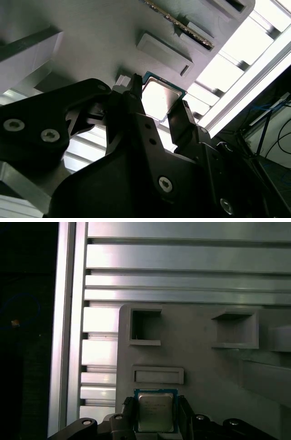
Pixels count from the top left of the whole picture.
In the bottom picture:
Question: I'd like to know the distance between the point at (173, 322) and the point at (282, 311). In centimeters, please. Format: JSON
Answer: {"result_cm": 13}

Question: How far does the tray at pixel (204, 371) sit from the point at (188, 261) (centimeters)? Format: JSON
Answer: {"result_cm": 14}

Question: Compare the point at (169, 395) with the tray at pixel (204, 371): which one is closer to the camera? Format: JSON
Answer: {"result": "point at (169, 395)"}

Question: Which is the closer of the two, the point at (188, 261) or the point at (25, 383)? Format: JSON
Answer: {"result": "point at (188, 261)"}

